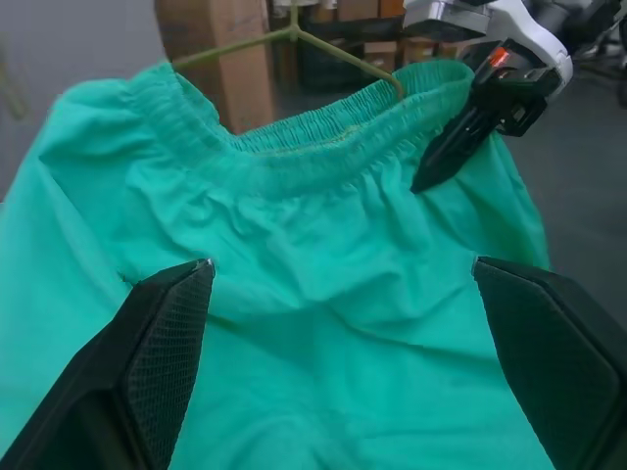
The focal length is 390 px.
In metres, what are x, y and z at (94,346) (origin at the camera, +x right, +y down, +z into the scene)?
(-0.037, 0.018, 0.064)

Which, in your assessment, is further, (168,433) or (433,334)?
(433,334)

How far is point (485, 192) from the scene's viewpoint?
0.269 m

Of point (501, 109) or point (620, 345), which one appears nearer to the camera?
point (620, 345)

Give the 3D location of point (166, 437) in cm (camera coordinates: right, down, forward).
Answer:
(-2.8, 3.8, 7.2)

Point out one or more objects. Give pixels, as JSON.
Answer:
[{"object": "thin olive wire hanger", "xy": [291, 34]}]

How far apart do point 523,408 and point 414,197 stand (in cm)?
19.6

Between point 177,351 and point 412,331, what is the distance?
0.630ft

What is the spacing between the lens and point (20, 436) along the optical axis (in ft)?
0.179

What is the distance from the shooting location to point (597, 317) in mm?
69

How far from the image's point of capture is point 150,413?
0.067 m

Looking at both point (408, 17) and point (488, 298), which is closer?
point (488, 298)

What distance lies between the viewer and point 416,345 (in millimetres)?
241

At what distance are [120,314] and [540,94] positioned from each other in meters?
0.259

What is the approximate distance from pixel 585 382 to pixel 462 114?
0.223m

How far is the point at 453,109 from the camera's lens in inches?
10.35

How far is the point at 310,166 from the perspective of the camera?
9.56 inches

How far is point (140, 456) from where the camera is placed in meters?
0.064
